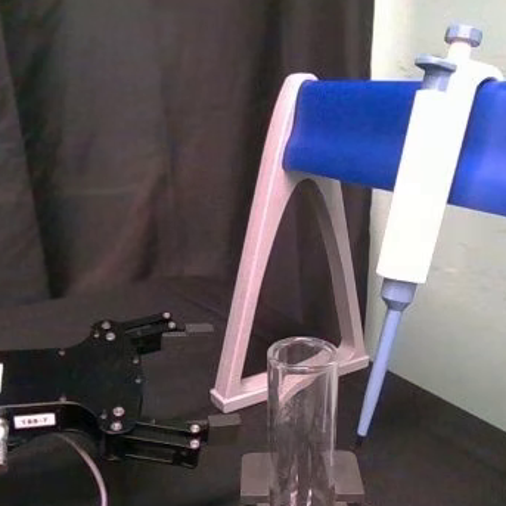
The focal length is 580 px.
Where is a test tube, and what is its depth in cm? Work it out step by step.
Location: (300, 373)
Opposite edges: (272, 462), (332, 462)
Size in the image = 332 - 272 = 60 px
True size: about 1.5 cm
Distance = focal length * true size / size in the image = 580 * 1.5 / 60 = 14.5 cm
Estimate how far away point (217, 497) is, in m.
0.41
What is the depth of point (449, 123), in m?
0.30
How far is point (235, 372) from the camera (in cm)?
50.9
